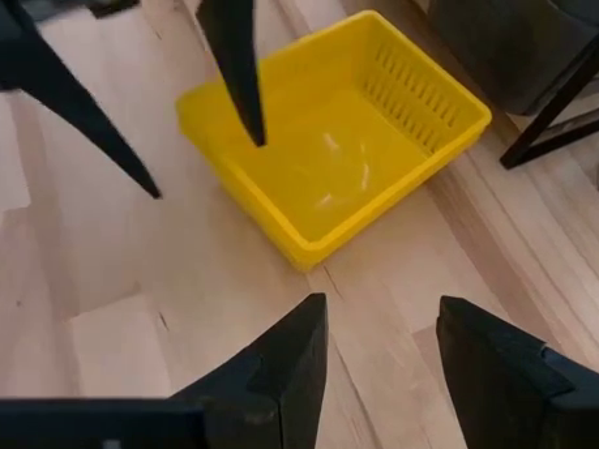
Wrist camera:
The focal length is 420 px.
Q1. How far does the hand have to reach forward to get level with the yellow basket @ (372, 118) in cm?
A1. 24.7 cm.

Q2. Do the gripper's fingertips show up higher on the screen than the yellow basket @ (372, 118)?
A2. No.

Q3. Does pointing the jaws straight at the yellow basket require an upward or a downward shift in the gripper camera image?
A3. Up.

